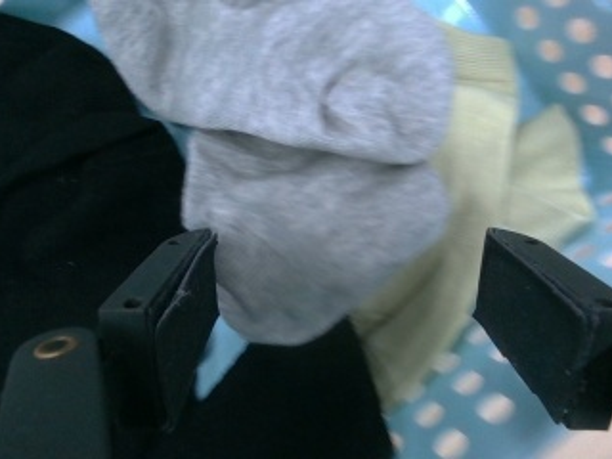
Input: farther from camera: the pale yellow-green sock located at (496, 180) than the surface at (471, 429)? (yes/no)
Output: yes
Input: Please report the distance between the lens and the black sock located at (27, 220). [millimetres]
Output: 149 millimetres
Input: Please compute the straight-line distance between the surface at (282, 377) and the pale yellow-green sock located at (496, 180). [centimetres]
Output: 10.6 centimetres
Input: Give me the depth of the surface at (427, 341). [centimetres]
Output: 14.6 centimetres
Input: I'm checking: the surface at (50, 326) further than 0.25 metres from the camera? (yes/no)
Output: no
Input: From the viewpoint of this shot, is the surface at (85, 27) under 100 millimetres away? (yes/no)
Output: no
